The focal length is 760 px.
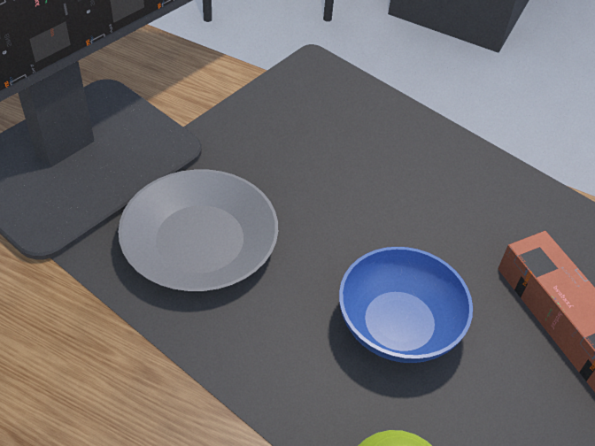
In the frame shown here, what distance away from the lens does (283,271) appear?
72.2 centimetres

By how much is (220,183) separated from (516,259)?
11.77 inches

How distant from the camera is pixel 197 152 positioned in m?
0.80

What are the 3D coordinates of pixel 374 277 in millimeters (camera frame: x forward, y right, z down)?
(705, 72, 51)

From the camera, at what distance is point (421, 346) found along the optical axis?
2.204 feet

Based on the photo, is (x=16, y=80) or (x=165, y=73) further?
(x=165, y=73)

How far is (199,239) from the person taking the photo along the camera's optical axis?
28.98 inches

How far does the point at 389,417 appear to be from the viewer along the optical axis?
0.63 m

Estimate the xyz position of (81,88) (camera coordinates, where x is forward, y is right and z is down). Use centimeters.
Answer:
(74.8, -21.2, -13.1)

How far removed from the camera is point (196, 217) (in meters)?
0.75

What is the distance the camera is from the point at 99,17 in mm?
701

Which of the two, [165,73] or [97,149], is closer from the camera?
[97,149]

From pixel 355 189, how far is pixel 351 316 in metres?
0.17

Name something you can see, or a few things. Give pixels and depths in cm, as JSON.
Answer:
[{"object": "box", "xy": [589, 331], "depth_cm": 65.0}, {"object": "monitor", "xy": [64, 147], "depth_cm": 77.6}, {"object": "bowl", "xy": [405, 304], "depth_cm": 70.0}, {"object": "plate", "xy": [198, 230], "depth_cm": 74.3}]

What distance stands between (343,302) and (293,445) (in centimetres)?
12.7

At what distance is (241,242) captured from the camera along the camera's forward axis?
73.6 centimetres

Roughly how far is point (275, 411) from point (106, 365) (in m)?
0.15
